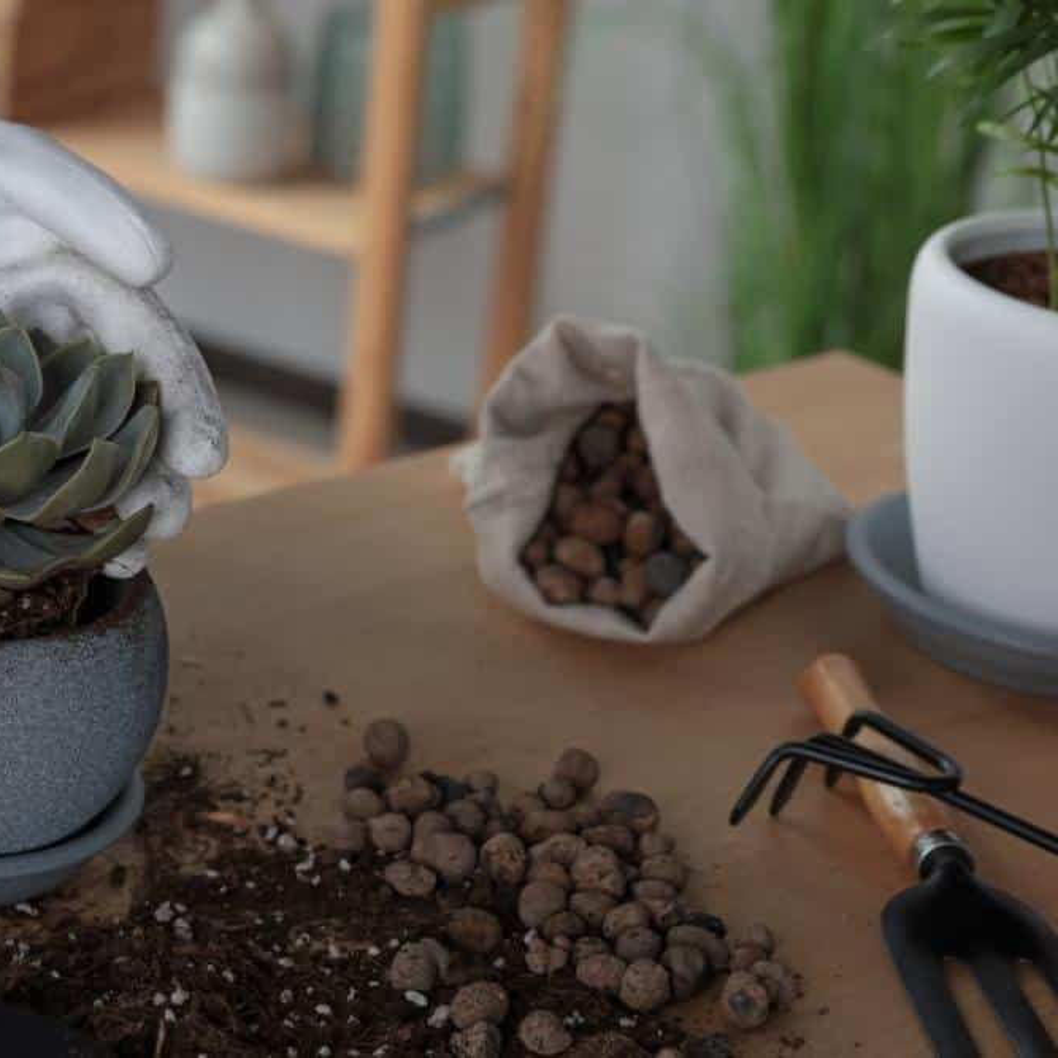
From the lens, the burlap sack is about 115 centimetres away.
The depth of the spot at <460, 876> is 100 centimetres.
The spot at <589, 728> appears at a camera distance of 110 centimetres.
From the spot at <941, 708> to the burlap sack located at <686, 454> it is 13 centimetres.
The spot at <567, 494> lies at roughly 118 centimetres from the camera.
